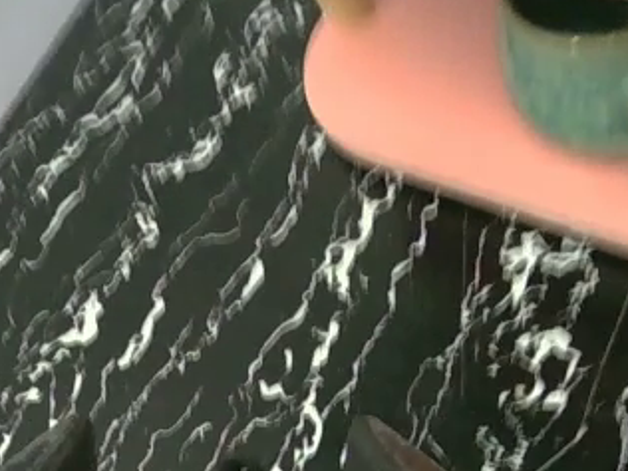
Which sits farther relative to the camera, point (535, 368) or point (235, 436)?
point (235, 436)

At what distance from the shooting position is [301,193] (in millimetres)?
509

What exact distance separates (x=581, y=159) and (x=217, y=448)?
244mm

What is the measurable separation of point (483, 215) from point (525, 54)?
0.363 ft

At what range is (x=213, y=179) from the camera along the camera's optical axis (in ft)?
1.80

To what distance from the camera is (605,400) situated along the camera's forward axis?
369 millimetres

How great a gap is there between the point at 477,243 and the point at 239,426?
0.17 meters

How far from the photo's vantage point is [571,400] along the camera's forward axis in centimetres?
37.5

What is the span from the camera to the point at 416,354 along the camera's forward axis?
418 millimetres

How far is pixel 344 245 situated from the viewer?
1.556 feet

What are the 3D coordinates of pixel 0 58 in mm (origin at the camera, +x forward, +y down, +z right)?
(729, -167, -295)

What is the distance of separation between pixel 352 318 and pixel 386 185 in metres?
0.09

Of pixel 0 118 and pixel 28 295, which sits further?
pixel 0 118

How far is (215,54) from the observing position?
0.62 m

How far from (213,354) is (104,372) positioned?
83 millimetres

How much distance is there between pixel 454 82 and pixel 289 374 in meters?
0.19

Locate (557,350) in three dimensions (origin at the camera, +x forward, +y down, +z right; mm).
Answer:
(391, 57, 118)

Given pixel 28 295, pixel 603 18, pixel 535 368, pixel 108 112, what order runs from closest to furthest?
pixel 603 18 → pixel 535 368 → pixel 28 295 → pixel 108 112

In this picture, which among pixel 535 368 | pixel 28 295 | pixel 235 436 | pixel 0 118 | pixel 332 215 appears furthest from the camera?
pixel 0 118

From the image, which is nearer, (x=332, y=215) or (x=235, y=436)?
(x=235, y=436)

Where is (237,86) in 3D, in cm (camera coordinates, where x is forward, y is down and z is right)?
(58.7, -10.8, -5.8)

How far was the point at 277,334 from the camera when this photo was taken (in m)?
0.46

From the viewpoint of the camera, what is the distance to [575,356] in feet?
1.26
